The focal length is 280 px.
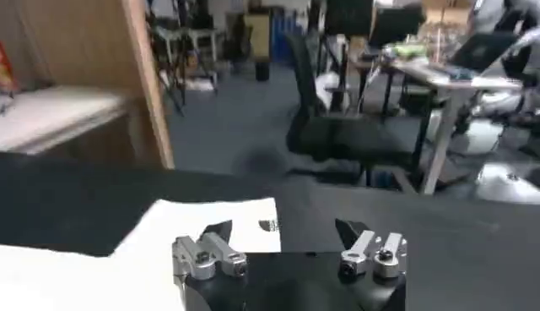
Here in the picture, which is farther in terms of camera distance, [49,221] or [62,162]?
[62,162]

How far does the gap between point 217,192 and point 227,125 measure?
2328mm

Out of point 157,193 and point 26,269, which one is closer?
point 26,269

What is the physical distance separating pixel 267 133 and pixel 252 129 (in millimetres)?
156

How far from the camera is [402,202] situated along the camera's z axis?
37.3 cm

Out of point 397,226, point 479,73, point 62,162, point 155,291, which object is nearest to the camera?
point 155,291

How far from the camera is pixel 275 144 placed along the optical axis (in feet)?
7.599

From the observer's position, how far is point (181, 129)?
2.556 metres

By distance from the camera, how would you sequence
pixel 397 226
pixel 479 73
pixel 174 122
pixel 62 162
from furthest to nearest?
pixel 174 122 → pixel 479 73 → pixel 62 162 → pixel 397 226

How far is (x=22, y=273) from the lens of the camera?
27.9cm

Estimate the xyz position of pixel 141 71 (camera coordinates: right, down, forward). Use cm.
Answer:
(-44.3, -29.7, 92.7)

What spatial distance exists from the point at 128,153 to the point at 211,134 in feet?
4.471

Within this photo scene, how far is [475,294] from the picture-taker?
259 mm

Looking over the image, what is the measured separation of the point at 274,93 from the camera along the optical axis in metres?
3.517

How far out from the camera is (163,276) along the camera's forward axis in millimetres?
275

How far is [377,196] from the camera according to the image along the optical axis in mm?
384

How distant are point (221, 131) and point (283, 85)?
160.5 cm

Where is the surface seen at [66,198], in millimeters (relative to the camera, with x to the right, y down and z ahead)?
(-290, 55, 383)

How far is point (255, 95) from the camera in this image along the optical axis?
3.438 metres

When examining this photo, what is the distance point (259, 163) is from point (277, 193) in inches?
65.79

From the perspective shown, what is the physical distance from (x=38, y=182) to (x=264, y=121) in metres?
2.386

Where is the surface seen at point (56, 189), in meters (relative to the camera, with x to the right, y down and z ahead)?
(-0.318, 0.045, 0.400)

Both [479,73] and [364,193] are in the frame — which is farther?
[479,73]
